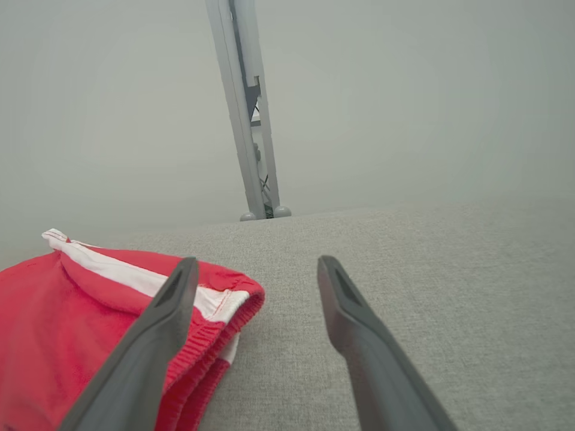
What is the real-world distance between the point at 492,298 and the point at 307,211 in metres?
0.470

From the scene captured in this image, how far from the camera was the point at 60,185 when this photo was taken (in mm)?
585

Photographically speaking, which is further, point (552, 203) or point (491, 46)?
point (491, 46)

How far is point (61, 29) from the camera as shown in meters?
0.457

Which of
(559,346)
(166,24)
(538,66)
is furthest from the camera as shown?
(538,66)

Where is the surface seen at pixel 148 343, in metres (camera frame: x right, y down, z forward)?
(-0.033, 0.030, 0.066)

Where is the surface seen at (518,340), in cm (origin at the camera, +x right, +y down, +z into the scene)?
(12.7, 6.9, 17.5)

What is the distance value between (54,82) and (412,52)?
0.638 m

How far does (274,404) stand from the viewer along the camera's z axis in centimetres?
14.8

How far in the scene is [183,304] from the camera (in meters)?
0.083

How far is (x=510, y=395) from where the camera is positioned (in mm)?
148

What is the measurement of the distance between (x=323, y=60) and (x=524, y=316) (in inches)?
18.54

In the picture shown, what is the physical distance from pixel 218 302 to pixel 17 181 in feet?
2.309

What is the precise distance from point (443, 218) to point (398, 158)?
32.4cm

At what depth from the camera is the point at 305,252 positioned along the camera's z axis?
0.888 feet

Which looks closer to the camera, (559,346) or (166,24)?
(559,346)

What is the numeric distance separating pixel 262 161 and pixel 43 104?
1.437 feet

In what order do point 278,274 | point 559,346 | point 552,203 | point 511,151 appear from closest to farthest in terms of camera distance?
point 559,346, point 278,274, point 552,203, point 511,151

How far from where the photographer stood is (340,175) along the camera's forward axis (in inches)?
24.48

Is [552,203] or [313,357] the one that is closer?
[313,357]

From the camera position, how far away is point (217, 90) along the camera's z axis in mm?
527

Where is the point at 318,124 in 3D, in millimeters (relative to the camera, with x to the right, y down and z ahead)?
(58, -171, 571)

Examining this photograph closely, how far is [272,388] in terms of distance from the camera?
0.511ft
